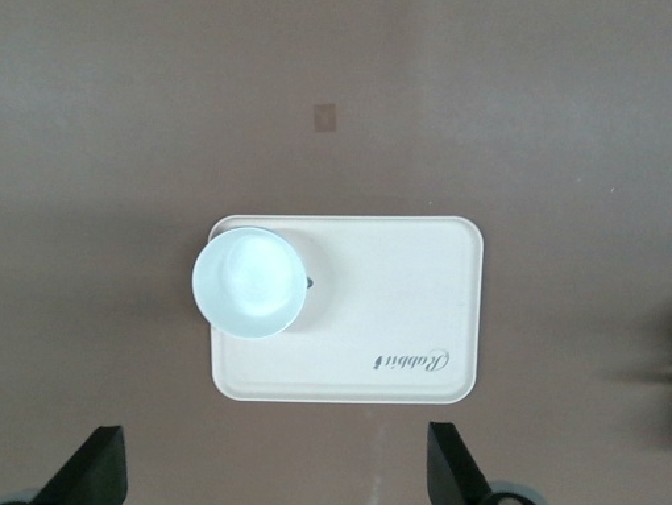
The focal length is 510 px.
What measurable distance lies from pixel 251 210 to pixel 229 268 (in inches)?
2.71

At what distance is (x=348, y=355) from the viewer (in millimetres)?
598

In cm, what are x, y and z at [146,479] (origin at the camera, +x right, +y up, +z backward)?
(-23.4, -28.0, -62.4)

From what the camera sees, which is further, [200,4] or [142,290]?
[142,290]

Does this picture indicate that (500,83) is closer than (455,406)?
Yes

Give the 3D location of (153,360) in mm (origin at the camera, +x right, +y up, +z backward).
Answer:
(-217, -128, -598)

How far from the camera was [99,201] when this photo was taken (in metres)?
0.564

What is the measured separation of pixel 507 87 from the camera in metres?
0.549

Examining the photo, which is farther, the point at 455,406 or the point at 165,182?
the point at 455,406

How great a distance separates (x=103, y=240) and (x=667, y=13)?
2.150ft

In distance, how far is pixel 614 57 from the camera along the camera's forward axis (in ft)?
1.788

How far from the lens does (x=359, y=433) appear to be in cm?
61.7

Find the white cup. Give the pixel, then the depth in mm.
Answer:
[248, 281], 563 mm

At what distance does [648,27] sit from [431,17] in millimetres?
227

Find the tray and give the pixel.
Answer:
[413, 315]

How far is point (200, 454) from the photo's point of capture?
2.031ft

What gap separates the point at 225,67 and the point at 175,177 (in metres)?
0.132

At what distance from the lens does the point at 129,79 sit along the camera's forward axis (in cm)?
54.1

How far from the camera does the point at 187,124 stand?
550 mm
